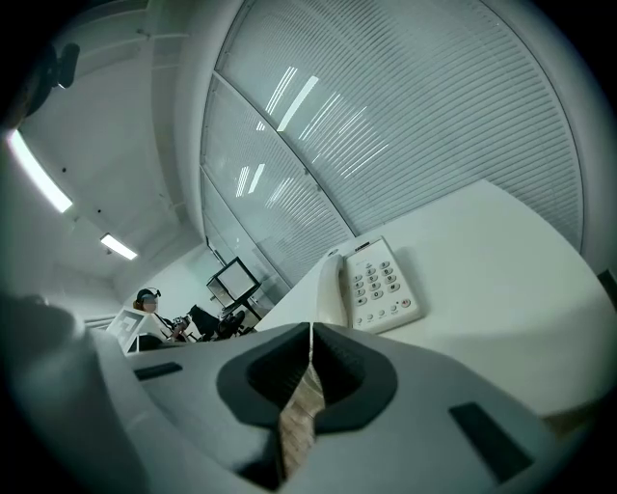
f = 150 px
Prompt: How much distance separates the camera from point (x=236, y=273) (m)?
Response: about 1.724 m

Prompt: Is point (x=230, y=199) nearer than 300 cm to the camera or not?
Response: yep

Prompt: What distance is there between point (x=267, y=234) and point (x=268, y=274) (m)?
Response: about 0.704 m

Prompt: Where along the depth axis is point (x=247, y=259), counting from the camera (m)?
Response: about 2.048 m

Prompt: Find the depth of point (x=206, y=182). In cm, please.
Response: about 163.3 cm

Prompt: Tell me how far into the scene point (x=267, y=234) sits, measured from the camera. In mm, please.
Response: about 1329 mm

